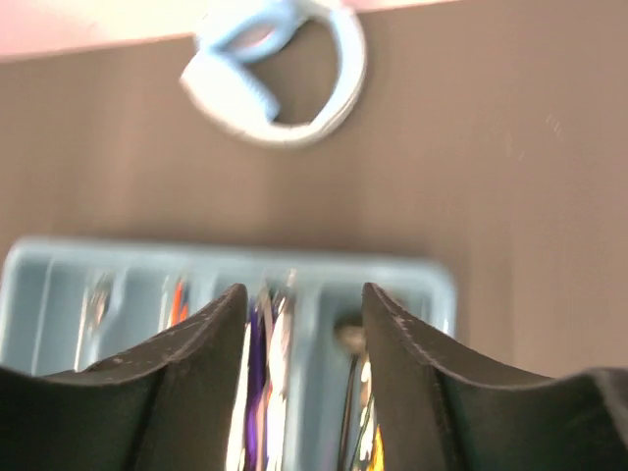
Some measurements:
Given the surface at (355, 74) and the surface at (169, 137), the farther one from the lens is the surface at (169, 137).
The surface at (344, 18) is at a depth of 432 mm.
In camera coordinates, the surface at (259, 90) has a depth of 418 mm.
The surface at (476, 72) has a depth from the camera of 426 mm.
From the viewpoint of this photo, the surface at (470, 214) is 408 mm away.
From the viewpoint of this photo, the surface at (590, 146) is 386 mm away.
